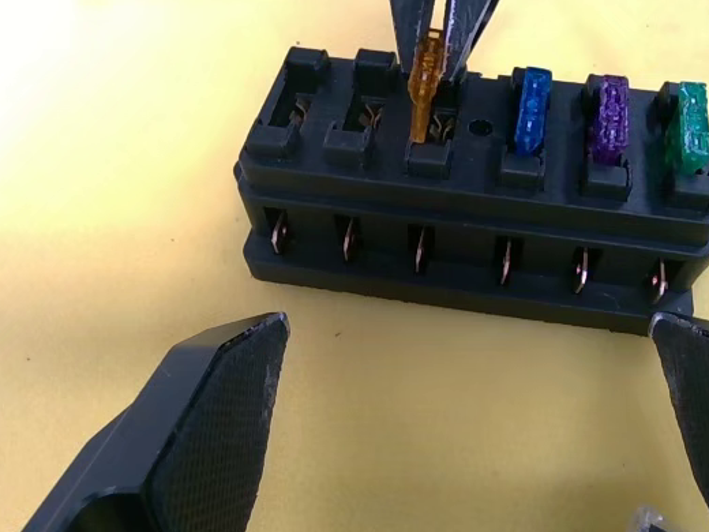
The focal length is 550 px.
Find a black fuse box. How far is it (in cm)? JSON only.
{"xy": [450, 221], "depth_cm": 10.5}
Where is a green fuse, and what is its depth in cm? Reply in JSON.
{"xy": [689, 139], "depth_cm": 9.8}
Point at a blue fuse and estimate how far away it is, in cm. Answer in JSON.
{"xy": [537, 78], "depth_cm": 10.6}
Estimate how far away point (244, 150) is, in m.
0.105
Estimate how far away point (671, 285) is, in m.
0.109
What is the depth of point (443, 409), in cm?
10.7
